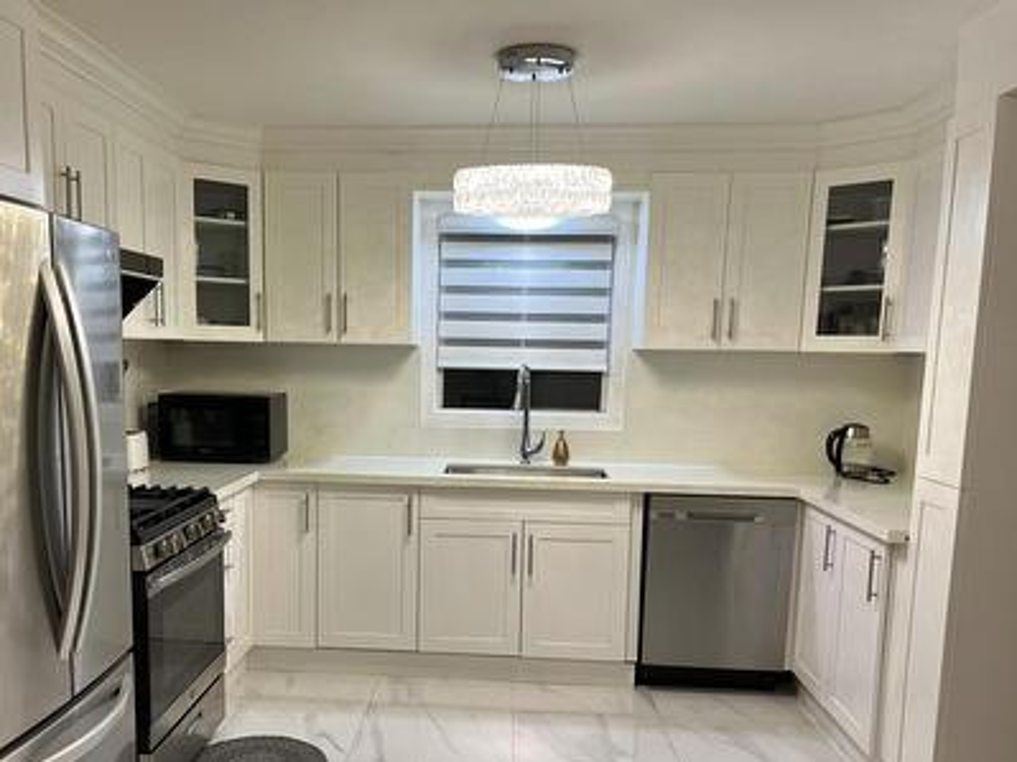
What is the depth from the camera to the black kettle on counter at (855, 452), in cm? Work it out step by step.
Edge pixels: (844, 422), (881, 484)
True size across the view ≈ 31.3 cm
Apparent size = √((881 - 844)² + (484 - 422)²) = 72 px
Focal length ≈ 890 px
Depth = focal length × true size / apparent size = 890 × 31.3 / 72 = 386.9 cm
